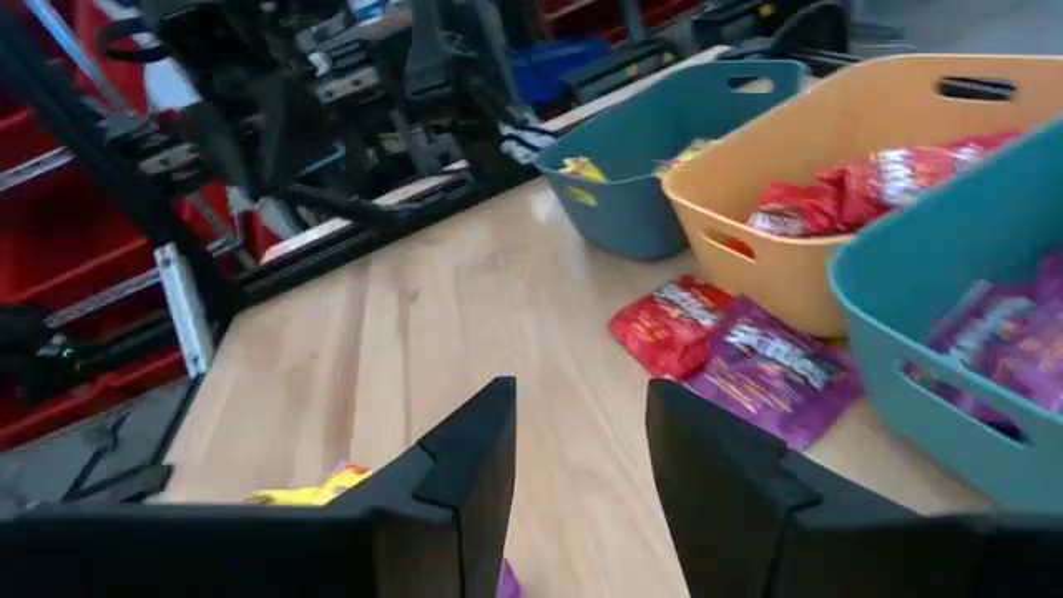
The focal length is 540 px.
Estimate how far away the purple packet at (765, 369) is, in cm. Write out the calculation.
True size ≈ 7.5 cm
Edges: (712, 338), (839, 413)
Apparent size = sqrt((839 - 712)^2 + (413 - 338)^2) = 147 px
Depth = focal length * true size / apparent size = 540 * 7.5 / 147 = 27.6 cm
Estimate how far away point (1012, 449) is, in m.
0.175
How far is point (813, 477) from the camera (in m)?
0.066
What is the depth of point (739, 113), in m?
0.492
